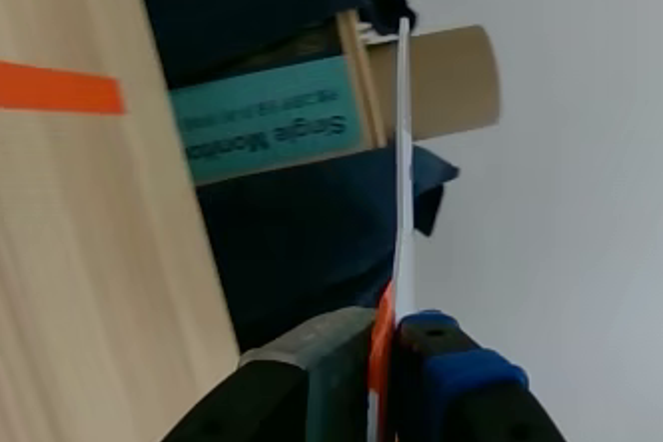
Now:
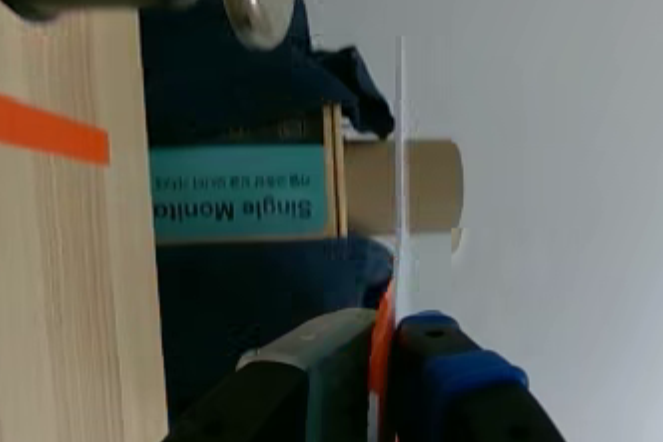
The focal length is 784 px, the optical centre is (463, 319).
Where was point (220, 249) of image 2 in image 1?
[259, 179]
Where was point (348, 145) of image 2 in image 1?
[371, 49]
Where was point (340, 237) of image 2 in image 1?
[378, 147]
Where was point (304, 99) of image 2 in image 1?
[316, 10]
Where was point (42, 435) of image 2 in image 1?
[106, 388]
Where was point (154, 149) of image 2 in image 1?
[177, 89]
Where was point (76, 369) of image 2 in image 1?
[129, 320]
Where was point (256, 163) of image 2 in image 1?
[280, 85]
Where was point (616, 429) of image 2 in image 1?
out of view
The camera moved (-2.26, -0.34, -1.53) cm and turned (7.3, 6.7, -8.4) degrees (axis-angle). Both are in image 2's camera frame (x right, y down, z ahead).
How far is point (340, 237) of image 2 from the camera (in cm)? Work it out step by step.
Match in image 1: (378, 147)
Lens distortion: small
With the camera's turn undone = (378, 147) rotated by (-7.3, -6.7, 8.4) degrees = (306, 230)
Parallax in x = 306 - 340 = -34 px
Pixels from centre = 306 - 463 = -157 px
Depth = (focal length * move right - pixels from centre * move ahead) / parallax = (784 * (-2.26) - (-157) * (-1.53)) / (-34) = (-1771.84 - 240.21) / (-34) = -2012.05 / (-34) = 59.2 cm
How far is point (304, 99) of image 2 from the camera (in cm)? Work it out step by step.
Match in image 1: (316, 10)
Lens distortion: small
With the camera's turn undone = (316, 10) rotated by (-7.3, -6.7, 8.4) degrees = (267, 90)
Parallax in x = 267 - 304 = -37 px
Pixels from centre = 267 - 463 = -196 px
Depth = (focal length * move right - pixels from centre * move ahead) / parallax = (784 * (-2.26) - (-196) * (-1.53)) / (-37) = (-1771.84 - 299.88) / (-37) = -2071.72 / (-37) = 56.0 cm
